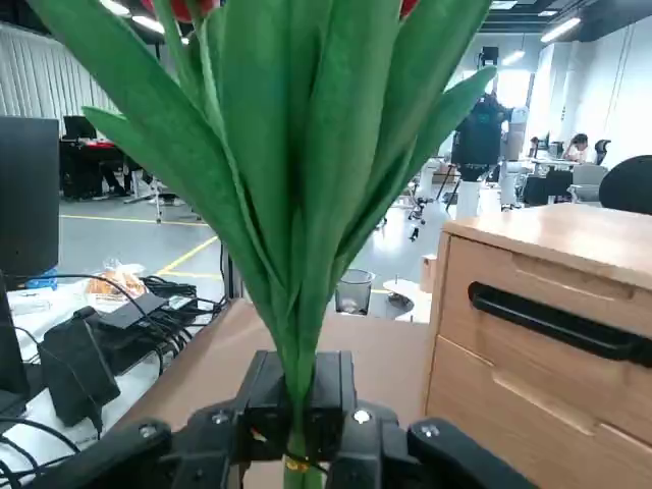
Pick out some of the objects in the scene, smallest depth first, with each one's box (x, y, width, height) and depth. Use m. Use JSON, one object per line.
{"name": "wooden drawer cabinet", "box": [425, 205, 227, 284], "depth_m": 0.412}
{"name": "black power adapter", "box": [39, 308, 81, 125], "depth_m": 0.612}
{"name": "black monitor", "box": [0, 272, 44, 145], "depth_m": 0.641}
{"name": "black monitor", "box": [0, 116, 59, 174], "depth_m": 0.720}
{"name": "clear plastic bag", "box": [86, 259, 61, 53], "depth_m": 0.853}
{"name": "black office chair", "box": [599, 155, 53, 60], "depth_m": 1.172}
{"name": "mesh trash can", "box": [335, 269, 39, 46], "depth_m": 2.513}
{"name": "gray chair", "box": [568, 164, 40, 39], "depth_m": 5.565}
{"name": "black office chair", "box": [59, 139, 43, 61], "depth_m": 5.856}
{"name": "black office chair", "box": [545, 169, 28, 32], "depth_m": 5.882}
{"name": "black office chair", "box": [595, 140, 16, 25], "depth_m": 6.017}

